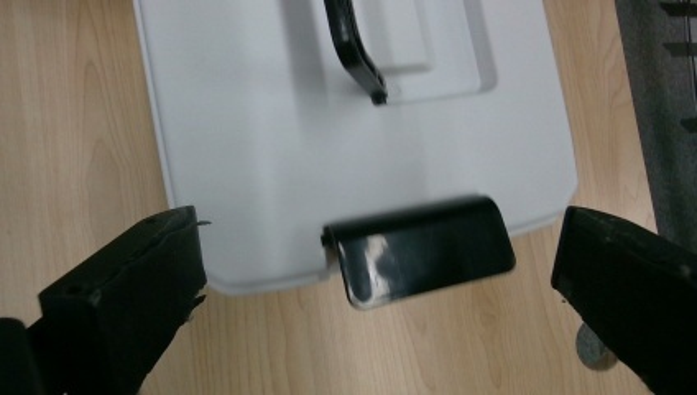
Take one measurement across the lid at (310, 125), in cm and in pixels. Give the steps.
Physical size ≈ 17.5 cm
Endpoints: (161, 153), (559, 80)
Size in pixels = √((559 − 161)² + (153 − 80)²) = 405 px
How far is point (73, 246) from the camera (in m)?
0.250
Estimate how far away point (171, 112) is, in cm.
13.5
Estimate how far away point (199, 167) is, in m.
0.135
